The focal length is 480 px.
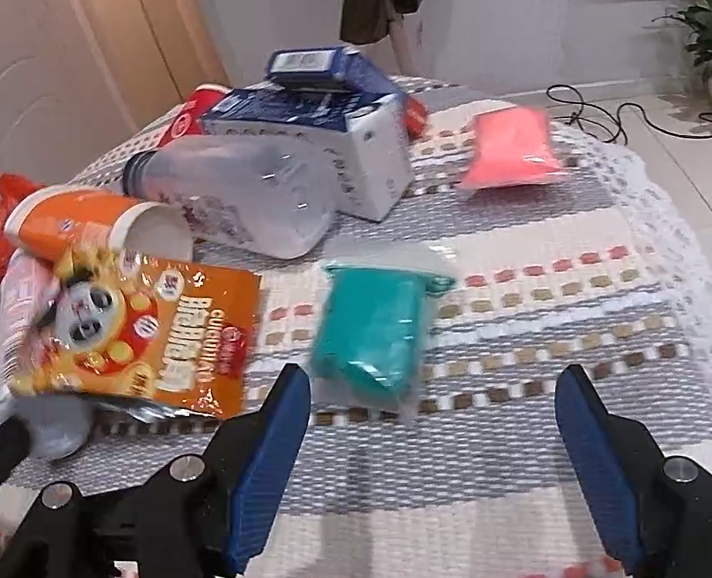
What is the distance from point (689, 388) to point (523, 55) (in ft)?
5.578

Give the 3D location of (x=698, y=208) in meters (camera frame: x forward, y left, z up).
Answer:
(1.058, -0.943, 0.216)

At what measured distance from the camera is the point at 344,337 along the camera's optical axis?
0.162m

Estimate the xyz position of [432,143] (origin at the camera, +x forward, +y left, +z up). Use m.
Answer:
(0.273, -0.044, 0.087)

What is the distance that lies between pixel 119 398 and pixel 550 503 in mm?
164

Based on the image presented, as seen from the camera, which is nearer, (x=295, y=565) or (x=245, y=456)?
(x=245, y=456)

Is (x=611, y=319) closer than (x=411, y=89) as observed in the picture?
Yes

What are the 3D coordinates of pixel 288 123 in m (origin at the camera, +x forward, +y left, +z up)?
(0.224, 0.035, 0.081)

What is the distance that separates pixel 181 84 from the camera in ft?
9.786

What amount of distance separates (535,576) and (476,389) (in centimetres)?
7.0

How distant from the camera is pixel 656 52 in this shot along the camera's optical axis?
137.2 cm

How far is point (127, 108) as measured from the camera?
7.155ft

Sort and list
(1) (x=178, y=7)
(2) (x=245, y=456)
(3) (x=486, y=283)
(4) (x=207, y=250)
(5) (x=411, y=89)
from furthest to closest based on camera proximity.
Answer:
(1) (x=178, y=7) > (5) (x=411, y=89) > (4) (x=207, y=250) > (3) (x=486, y=283) > (2) (x=245, y=456)

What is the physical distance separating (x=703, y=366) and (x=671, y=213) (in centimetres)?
9.0

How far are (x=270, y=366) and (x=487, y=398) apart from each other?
0.295 ft

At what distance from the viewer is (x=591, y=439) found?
0.292ft

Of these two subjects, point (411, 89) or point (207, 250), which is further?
point (411, 89)

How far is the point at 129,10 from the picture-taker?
2425 mm

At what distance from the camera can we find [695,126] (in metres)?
1.285

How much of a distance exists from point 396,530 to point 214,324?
11.2cm

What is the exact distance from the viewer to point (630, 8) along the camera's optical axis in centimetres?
127.9

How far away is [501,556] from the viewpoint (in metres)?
0.119

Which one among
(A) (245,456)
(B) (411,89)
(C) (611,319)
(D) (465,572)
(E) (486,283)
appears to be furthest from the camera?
(B) (411,89)
